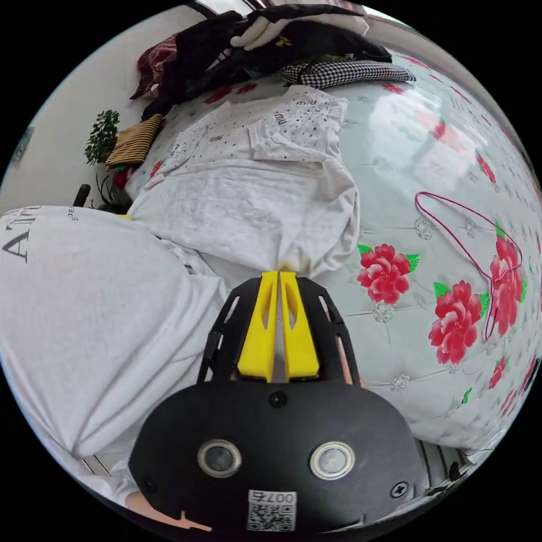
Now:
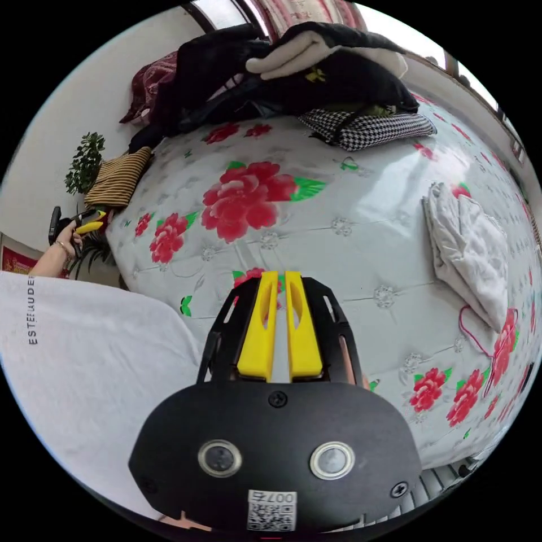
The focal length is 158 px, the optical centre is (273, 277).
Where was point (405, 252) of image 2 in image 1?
[349, 148]
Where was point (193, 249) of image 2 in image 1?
[190, 171]
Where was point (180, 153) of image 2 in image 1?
[187, 114]
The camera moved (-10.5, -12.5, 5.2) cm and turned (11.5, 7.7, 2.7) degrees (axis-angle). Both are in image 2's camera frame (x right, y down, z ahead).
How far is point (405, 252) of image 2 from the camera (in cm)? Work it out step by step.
Match in image 1: (349, 148)
Lens distortion: too large to triangulate
Depth: about 17.5 cm
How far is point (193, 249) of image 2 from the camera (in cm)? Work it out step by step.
Match in image 1: (190, 171)
Lens distortion: too large to triangulate
Depth: about 24.7 cm
